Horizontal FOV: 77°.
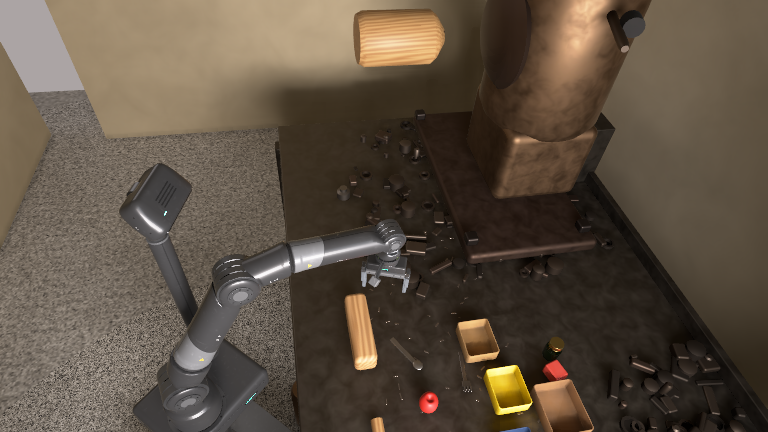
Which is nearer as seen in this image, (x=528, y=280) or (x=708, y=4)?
(x=528, y=280)

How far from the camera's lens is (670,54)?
7.485ft

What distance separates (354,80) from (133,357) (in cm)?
235.8

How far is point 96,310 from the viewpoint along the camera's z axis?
2.609 metres

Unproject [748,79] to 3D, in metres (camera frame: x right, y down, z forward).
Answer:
(1.445, -0.541, 1.910)

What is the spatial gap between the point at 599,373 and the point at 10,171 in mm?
3475

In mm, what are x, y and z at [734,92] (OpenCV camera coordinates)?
(1437, -506, 1975)

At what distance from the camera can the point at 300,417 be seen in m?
1.452

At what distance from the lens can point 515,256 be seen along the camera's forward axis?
1.896m

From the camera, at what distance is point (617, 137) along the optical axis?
8.895ft

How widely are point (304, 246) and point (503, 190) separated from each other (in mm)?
1101

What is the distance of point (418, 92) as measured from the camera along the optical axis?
382.7cm

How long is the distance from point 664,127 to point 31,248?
3.565 metres

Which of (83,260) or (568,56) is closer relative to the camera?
(568,56)

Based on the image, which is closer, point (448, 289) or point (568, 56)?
point (568, 56)

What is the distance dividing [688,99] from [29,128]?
3976 mm

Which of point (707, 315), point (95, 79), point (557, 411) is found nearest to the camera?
point (557, 411)

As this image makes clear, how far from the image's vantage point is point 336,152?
231.5 centimetres

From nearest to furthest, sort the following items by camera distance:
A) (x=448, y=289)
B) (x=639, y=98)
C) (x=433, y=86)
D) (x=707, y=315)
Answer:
(x=448, y=289), (x=707, y=315), (x=639, y=98), (x=433, y=86)

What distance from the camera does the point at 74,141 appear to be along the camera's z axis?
3555 mm

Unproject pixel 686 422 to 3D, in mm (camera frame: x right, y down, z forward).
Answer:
(942, 643, 1501)

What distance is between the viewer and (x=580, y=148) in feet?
6.255

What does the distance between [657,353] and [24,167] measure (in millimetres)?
3745
